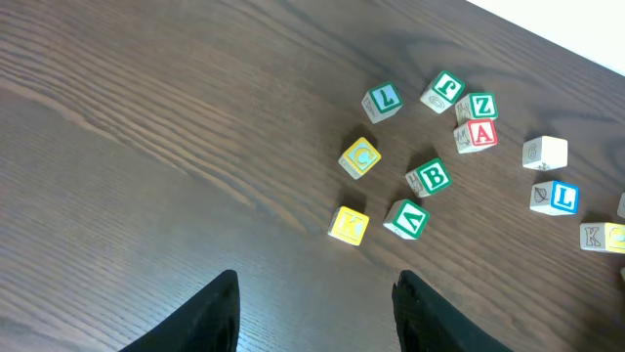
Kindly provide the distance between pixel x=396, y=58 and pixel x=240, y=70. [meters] 0.185
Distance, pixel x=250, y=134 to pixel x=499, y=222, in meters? 0.295
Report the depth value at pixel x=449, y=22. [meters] 0.396
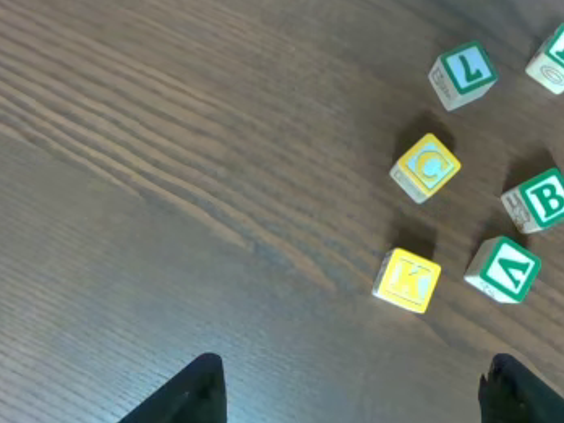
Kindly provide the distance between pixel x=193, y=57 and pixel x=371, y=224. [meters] 0.163
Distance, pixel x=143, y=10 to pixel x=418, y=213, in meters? 0.230
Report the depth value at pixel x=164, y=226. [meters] 0.343
